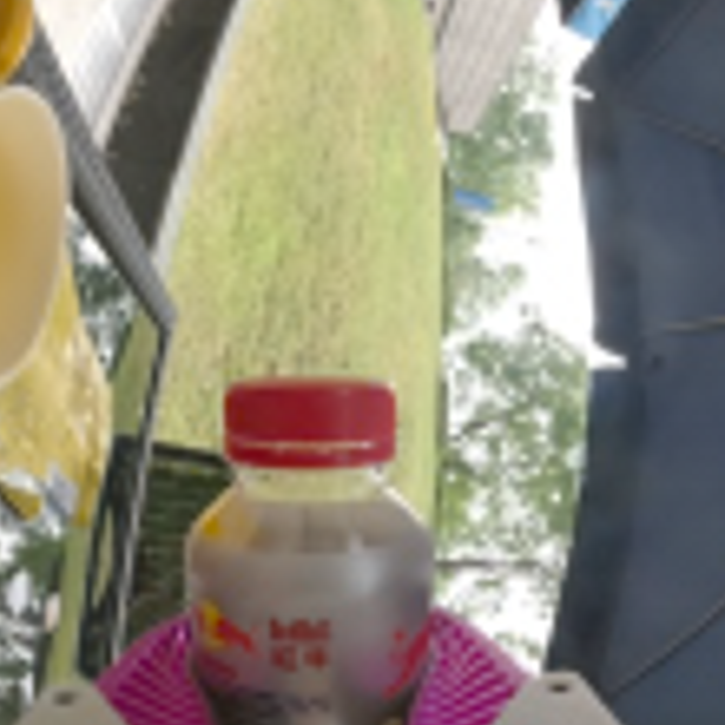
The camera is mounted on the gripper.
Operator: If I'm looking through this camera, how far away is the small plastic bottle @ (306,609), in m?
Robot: 0.100 m
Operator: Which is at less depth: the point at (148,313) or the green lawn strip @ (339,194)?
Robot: the point at (148,313)
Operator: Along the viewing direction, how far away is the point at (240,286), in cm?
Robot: 321.9 cm
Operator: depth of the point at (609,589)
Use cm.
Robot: 173.4 cm
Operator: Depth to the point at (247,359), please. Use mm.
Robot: 3288 mm
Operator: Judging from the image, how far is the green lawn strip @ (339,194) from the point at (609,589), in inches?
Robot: 130.4 in
